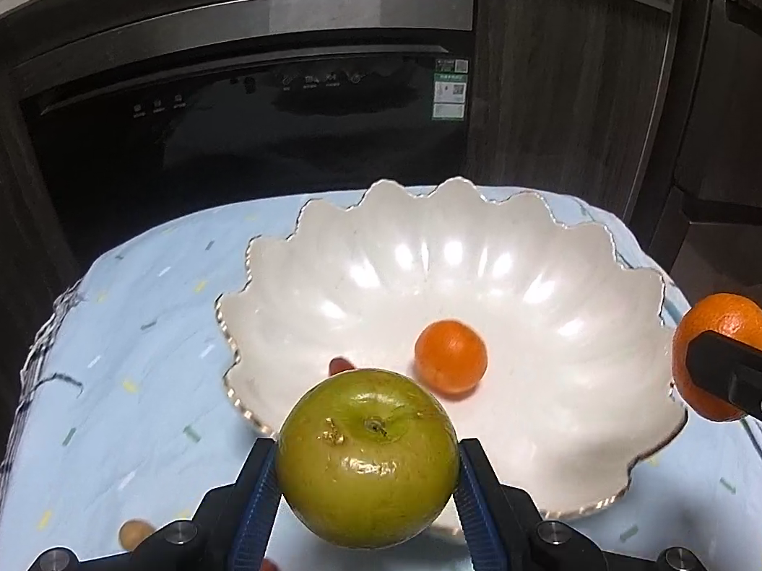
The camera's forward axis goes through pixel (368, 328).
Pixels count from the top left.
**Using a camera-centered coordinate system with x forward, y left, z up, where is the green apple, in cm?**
[9.6, -0.1, -2.5]

